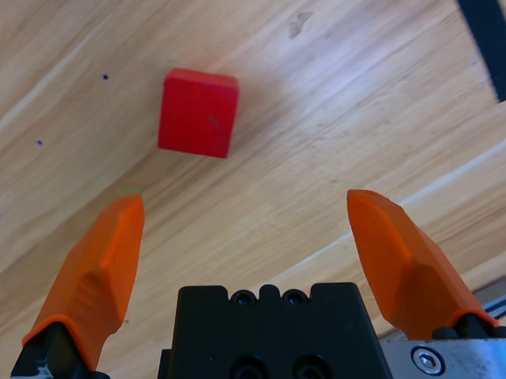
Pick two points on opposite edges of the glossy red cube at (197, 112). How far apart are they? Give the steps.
Actual size ≈ 3.9 cm
Edges: (161, 106), (235, 119)
Size in pixels = √((235 − 161)² + (119 − 106)²) = 75 px
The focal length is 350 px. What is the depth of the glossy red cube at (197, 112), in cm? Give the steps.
Distance = focal length × actual size / size in pixels = 350 × 3.9 / 75 = 18.2 cm
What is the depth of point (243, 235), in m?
0.26
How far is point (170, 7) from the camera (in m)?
0.20
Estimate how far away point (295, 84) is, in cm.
21.6
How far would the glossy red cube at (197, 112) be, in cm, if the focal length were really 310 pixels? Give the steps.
Distance = focal length × actual size / size in pixels = 310 × 3.9 / 75 = 16.1 cm
